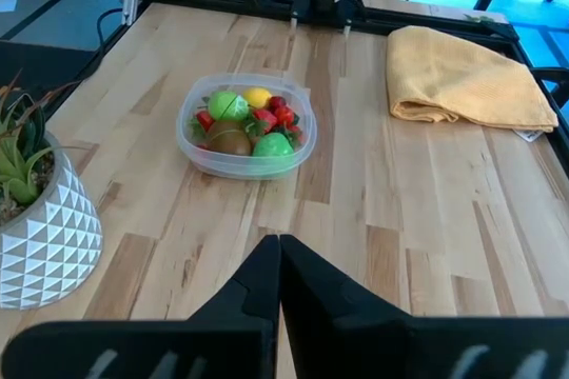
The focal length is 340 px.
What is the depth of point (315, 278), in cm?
7.4
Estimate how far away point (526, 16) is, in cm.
284.8
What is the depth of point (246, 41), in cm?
63.1
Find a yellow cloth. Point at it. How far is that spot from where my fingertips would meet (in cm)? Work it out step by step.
Where the fingertips would meet: at (283, 248), depth ~ 10.9 cm
Yellow cloth: at (452, 80), depth ~ 52.3 cm
Forward = object depth - fingertip depth = 52.3 - 10.9 = 41.4 cm
Right of the fingertips ~ 30.2 cm
Down from the fingertips ~ -18.8 cm
Distance = sqrt(forward**2 + right**2 + down**2) = sqrt(41.4**2 + 30.2**2 + (-18.8)**2) = 54.6 cm
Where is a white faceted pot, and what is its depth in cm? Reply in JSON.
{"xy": [22, 264], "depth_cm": 25.6}
